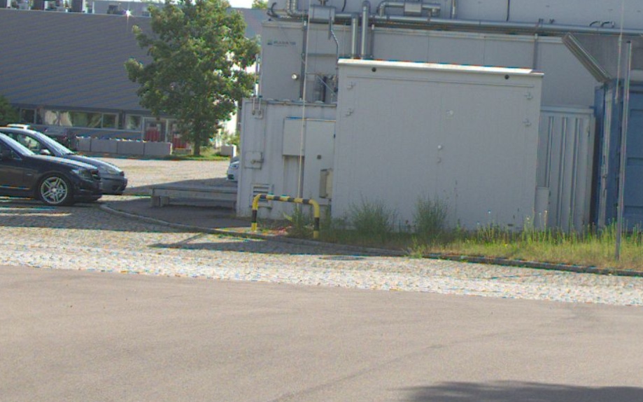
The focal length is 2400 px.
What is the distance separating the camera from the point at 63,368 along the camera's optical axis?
13646 mm

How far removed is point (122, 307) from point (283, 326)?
2010mm

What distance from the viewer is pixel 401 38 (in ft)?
141

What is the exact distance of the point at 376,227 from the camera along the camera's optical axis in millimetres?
35378

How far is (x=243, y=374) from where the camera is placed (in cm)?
1381

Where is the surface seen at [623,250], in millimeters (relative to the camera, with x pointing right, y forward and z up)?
(4107, 32638, -668)

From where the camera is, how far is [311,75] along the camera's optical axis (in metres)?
43.0

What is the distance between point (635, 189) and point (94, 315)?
20273 millimetres

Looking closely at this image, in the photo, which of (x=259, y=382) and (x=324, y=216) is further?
(x=324, y=216)

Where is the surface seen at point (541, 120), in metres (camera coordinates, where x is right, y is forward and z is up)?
(3.34, 36.26, 1.22)

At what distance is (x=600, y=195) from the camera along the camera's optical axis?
129 feet

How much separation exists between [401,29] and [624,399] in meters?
29.4

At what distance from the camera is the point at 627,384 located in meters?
14.6

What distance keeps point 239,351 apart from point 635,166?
880 inches

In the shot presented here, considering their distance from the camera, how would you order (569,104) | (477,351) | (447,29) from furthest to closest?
(447,29), (569,104), (477,351)

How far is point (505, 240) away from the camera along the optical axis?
111ft

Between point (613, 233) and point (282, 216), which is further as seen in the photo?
point (282, 216)

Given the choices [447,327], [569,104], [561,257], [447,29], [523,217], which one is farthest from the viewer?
[447,29]

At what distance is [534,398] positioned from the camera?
1343cm

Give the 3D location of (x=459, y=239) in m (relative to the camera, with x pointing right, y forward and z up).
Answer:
(1.96, 34.12, -0.55)

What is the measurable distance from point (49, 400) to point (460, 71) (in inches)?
964

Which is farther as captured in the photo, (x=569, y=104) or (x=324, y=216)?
(x=569, y=104)

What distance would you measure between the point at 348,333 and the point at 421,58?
26.1 metres
